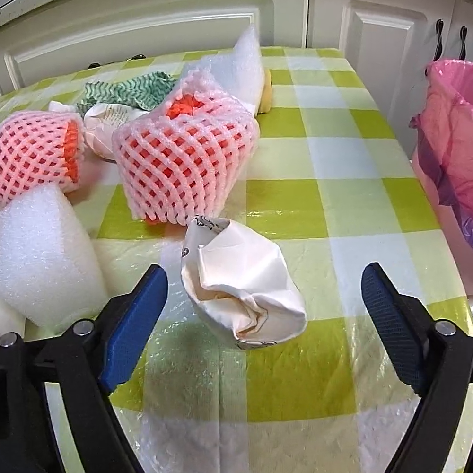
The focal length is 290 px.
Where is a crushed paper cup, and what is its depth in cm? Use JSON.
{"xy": [240, 287], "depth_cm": 10.0}
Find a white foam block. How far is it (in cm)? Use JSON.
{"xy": [46, 262], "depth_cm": 11.2}
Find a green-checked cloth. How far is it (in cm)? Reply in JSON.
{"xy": [311, 414], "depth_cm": 11.6}
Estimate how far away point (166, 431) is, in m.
0.107
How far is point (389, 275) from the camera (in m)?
0.172
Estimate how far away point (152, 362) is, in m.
0.134
